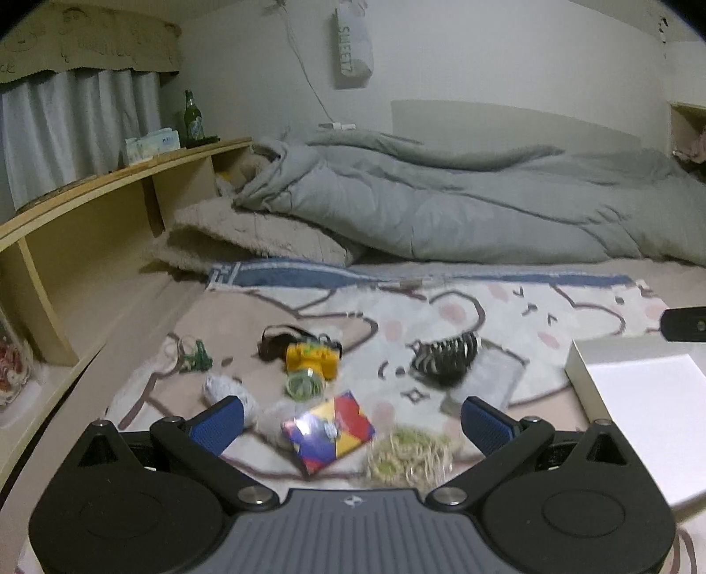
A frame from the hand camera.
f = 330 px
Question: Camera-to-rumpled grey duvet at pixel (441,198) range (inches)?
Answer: 30.1 inches

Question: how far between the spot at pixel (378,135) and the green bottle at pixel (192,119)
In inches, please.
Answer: 28.4 inches

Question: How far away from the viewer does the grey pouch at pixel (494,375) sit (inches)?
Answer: 15.5 inches

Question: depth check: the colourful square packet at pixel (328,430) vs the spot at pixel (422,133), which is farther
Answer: The spot at pixel (422,133)

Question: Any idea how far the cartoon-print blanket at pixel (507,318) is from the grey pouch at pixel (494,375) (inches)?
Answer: 6.1 inches

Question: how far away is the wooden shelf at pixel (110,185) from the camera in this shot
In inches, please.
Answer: 19.4 inches

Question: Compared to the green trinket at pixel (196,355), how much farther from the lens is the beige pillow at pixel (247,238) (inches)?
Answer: 8.1 inches

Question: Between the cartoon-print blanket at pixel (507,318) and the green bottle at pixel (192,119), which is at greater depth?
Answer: The green bottle

